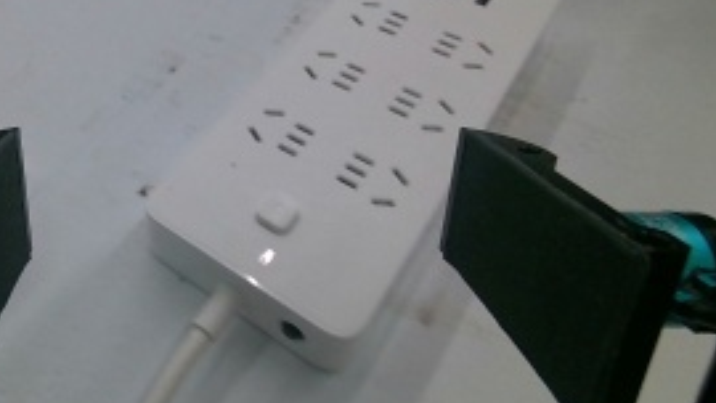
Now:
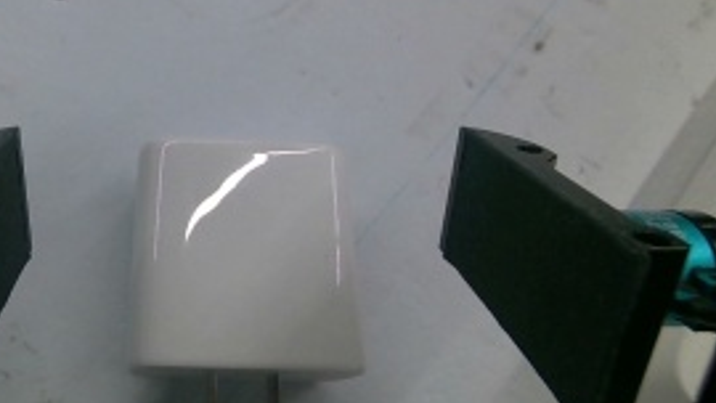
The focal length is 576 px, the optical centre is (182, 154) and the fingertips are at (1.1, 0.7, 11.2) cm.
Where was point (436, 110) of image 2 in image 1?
[100, 115]
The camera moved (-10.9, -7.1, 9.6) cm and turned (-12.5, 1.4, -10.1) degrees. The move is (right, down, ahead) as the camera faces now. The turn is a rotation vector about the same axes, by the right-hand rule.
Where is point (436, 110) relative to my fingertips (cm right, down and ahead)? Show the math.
Match in image 1: (100, 115)
Lens distortion: small
With the camera's turn undone = (100, 115) rotated by (12.5, -1.4, 10.1) degrees = (102, -31)
Shift in x = 102 - 436 = -334 px
Pixels from centre = 102 - 182 = -80 px
Depth = (focal length * move right - pixels from centre * move ahead) / shift = (576 * (-10.9) - (-80) * 9.6) / (-334) = (-6278.4 - (-768)) / (-334) = -5510.4 / (-334) = 16.5 cm
Right of the camera = (x - centre x) * depth / focal length = (436 - 182) * 16.5 / 576 = 7.3 cm
Down from the camera = (y - centre y) * depth / focal length = (110 - 154) * 16.5 / 576 = -1.3 cm
Offset = (right, down, depth) - fingertips = (7.3, -1.3, 16.5) - (1.1, 0.7, 11.2) = (6.2, -2.0, 5.3) cm
Between the fingers? no
